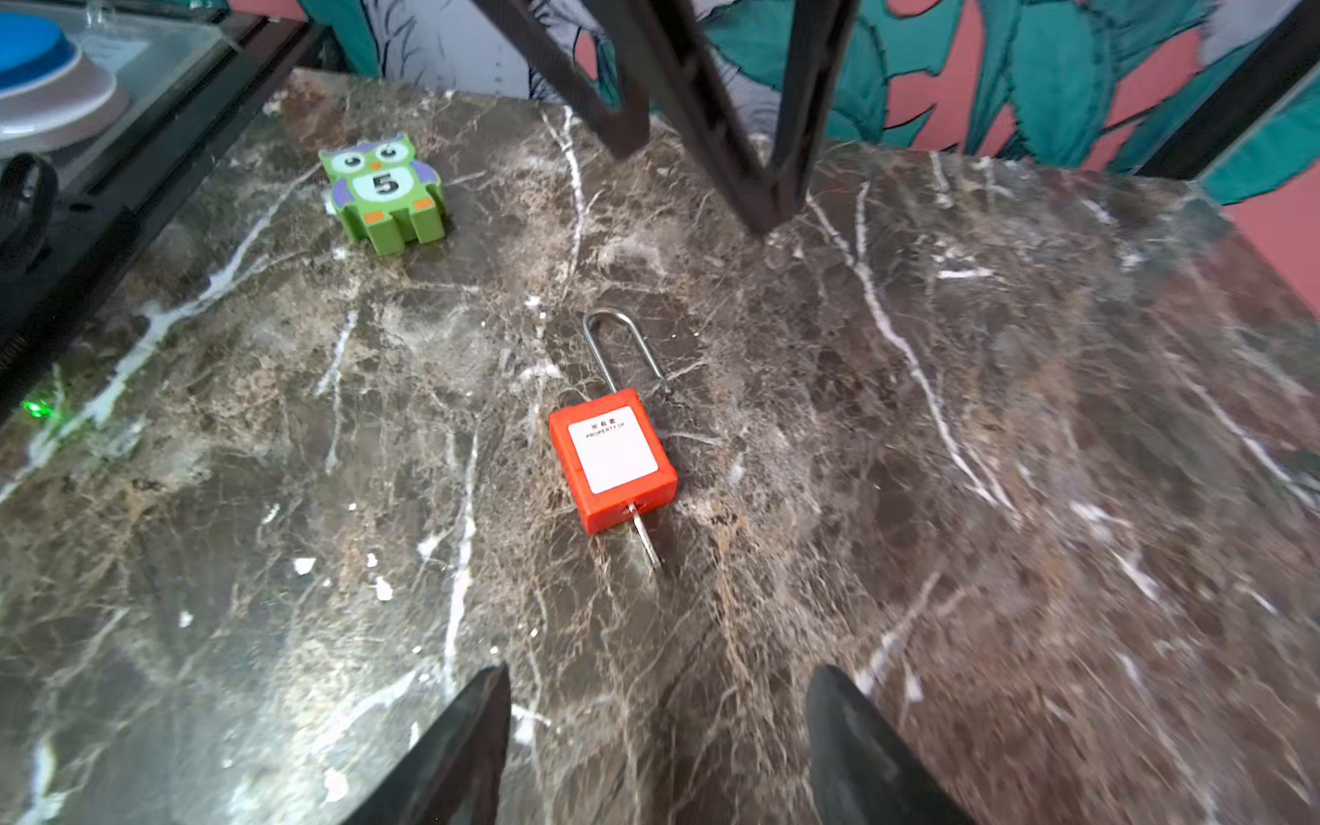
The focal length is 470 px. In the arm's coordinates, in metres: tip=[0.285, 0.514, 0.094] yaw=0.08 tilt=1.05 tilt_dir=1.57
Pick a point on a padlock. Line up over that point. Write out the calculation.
Padlock: pixel (612, 458)
Going straight down, the gripper lands at: (620, 714)
Offset right in the picture ≈ -0.008 m
Offset up in the picture ≈ 0.080 m
Picture right, in the arm's axes = (cos(yaw), sin(yaw)) = (cos(0.08), sin(0.08)) = (0.997, 0.080)
Picture up, in the arm's axes = (-sin(yaw), cos(yaw)) = (-0.080, 0.997)
Move = offset right · picture right + offset up · picture up = -0.008 · (0.997, 0.080) + 0.080 · (-0.080, 0.997) = (-0.014, 0.079) m
Goal = tip + move = (0.285, 0.514) + (-0.014, 0.079) = (0.271, 0.593) m
Distance to move = √((-0.014)² + 0.079²) = 0.080 m
Lined up to begin with (within 0.02 m)? 0.080 ≥ 0.02, so no
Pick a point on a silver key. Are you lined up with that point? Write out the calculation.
Silver key: pixel (643, 535)
Going straight down, the gripper lands at: (620, 714)
Offset right in the picture ≈ 0.007 m
Offset up in the picture ≈ 0.057 m
Picture right, in the arm's axes = (cos(yaw), sin(yaw)) = (cos(0.08), sin(0.08)) = (0.997, 0.080)
Picture up, in the arm's axes = (-sin(yaw), cos(yaw)) = (-0.080, 0.997)
Move = offset right · picture right + offset up · picture up = 0.007 · (0.997, 0.080) + 0.057 · (-0.080, 0.997) = (0.002, 0.057) m
Goal = tip + move = (0.285, 0.514) + (0.002, 0.057) = (0.287, 0.571) m
Distance to move = √(0.002² + 0.057²) = 0.057 m
Lined up (within 0.02 m)? 0.057 ≥ 0.02, so no
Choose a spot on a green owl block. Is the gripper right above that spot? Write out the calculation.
Green owl block: pixel (382, 193)
Going straight down, the gripper lands at: (620, 714)
Offset right in the picture ≈ -0.134 m
Offset up in the picture ≈ 0.221 m
Picture right, in the arm's axes = (cos(yaw), sin(yaw)) = (cos(0.08), sin(0.08)) = (0.997, 0.080)
Picture up, in the arm's axes = (-sin(yaw), cos(yaw)) = (-0.080, 0.997)
Move = offset right · picture right + offset up · picture up = -0.134 · (0.997, 0.080) + 0.221 · (-0.080, 0.997) = (-0.151, 0.210) m
Goal = tip + move = (0.285, 0.514) + (-0.151, 0.210) = (0.134, 0.724) m
Distance to move = √((-0.151)² + 0.210²) = 0.259 m
Lined up (within 0.02 m)? 0.259 ≥ 0.02, so no
